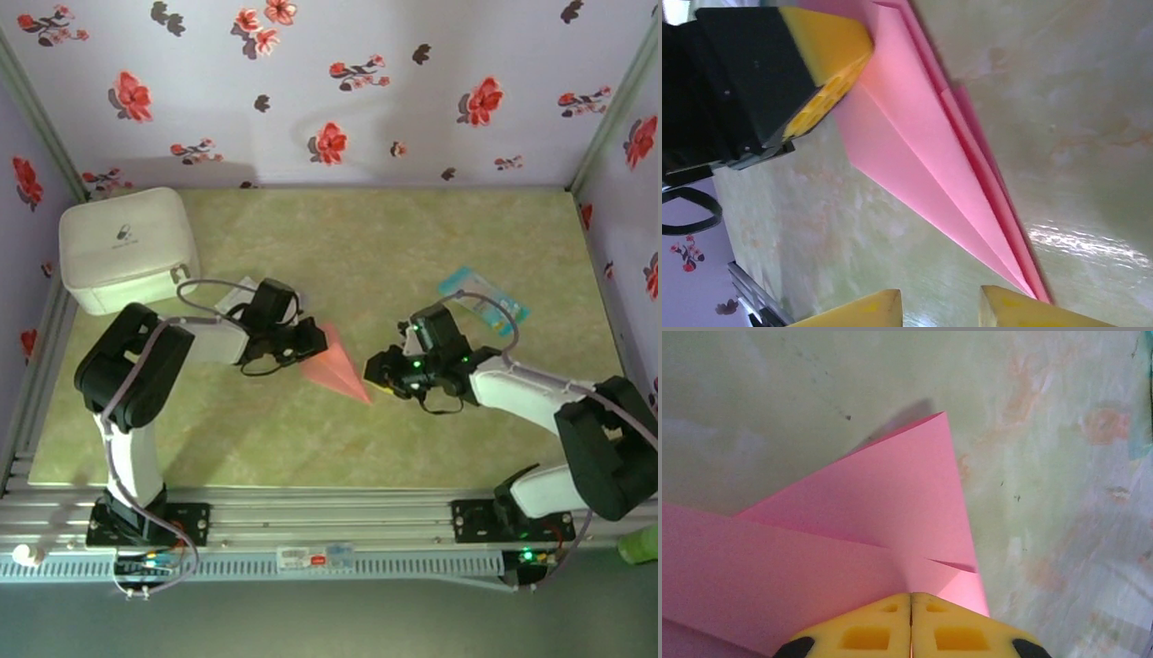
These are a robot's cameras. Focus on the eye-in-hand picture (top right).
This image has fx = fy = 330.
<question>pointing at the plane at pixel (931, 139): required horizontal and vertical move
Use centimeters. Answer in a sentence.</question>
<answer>To point right at the plane at pixel (931, 139), I need to shift 0.3 cm left and 2.3 cm up.</answer>
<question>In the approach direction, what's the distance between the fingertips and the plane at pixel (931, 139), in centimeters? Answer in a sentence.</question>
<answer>The forward offset of the plane at pixel (931, 139) from the gripper's fingertips along the tool axis is 7.5 cm.</answer>
